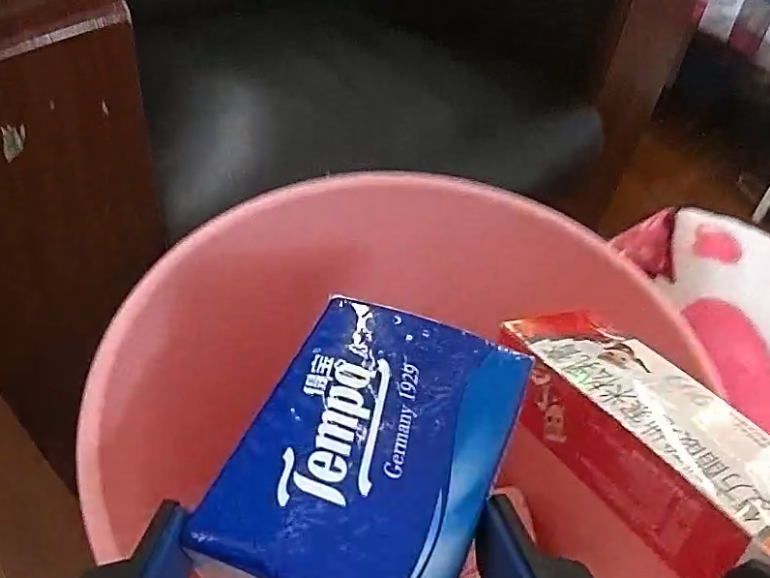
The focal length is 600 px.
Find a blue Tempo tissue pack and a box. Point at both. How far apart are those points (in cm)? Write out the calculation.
Blue Tempo tissue pack: at (344, 507), depth ≈ 11.2 cm
Box: at (689, 472), depth ≈ 11.8 cm
Offset across the image ≈ 7.9 cm
Depth offset = 11.8 − 11.2 = 0.6 cm
Distance = √(offset across the image² + depth offset²) = √(7.9² + 0.6²) = 7.9 cm
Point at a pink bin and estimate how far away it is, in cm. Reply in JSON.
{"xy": [194, 350], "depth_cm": 22.9}
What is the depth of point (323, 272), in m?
0.261
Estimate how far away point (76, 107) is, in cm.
32.7
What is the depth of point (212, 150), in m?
0.540
